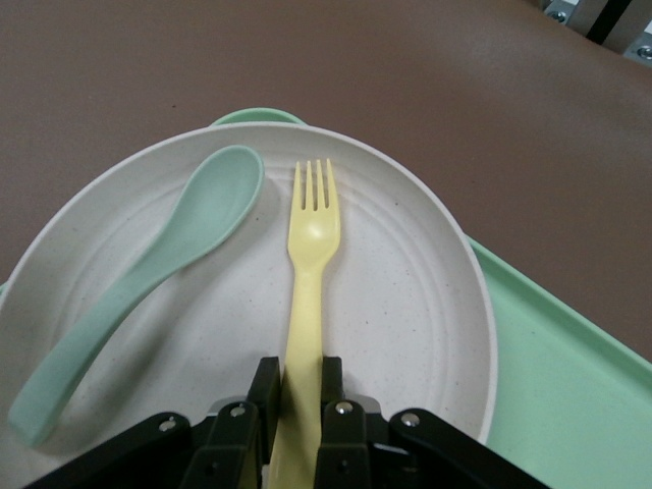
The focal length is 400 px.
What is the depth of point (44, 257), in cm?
15.6
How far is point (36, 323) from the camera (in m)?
0.155
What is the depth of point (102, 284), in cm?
16.9
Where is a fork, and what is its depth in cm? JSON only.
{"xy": [308, 295], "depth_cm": 17.0}
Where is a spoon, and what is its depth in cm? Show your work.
Position in the image: (144, 280)
Opposite edges: (23, 439), (254, 152)
Apparent size = sqrt((254 - 23)**2 + (439 - 152)**2) = 368 px
Real size ~ 14.1 cm
Distance from the camera = focal length * real size / apparent size = 400 * 14.1 / 368 = 15.3 cm
